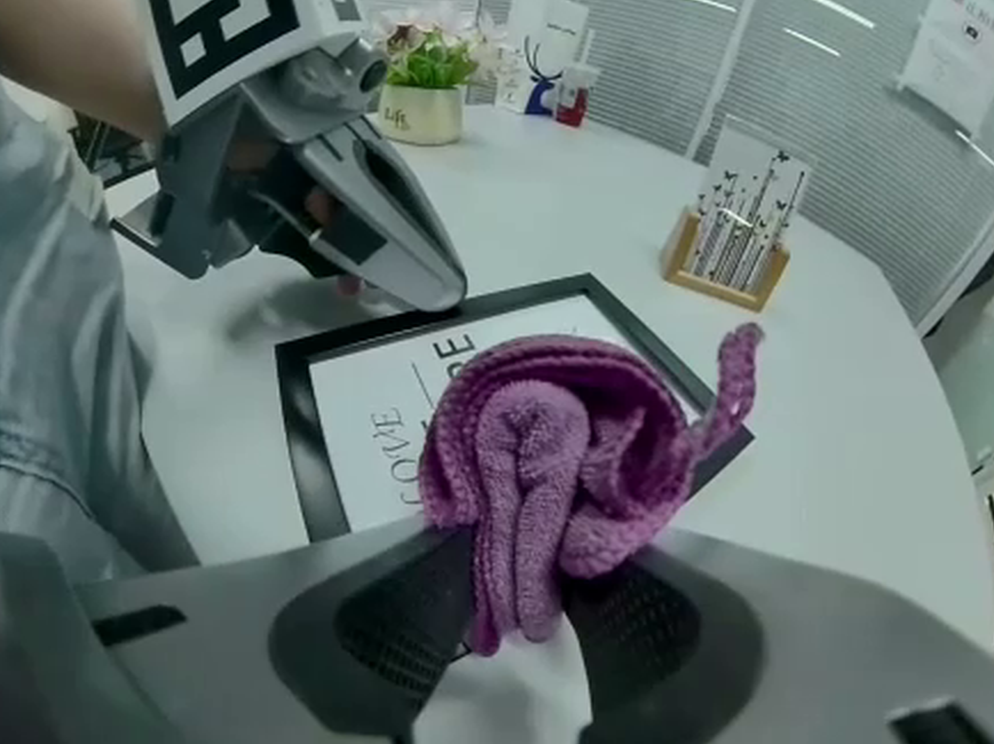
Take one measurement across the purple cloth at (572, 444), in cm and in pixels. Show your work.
Physical size ≈ 6.6 cm
Opposite edges: (486, 353), (657, 532)
Apparent size = sqrt((657 - 486)^2 + (532 - 353)^2) = 248 px
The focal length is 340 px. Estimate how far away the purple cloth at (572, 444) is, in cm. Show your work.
Distance = focal length * physical size / apparent size = 340 * 6.6 / 248 = 9.0 cm
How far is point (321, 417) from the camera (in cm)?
13.8
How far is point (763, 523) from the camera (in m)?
0.144
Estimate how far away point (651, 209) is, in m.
0.405
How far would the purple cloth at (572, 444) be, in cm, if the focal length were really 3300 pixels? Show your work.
Distance = focal length * physical size / apparent size = 3300 * 6.6 / 248 = 87.8 cm
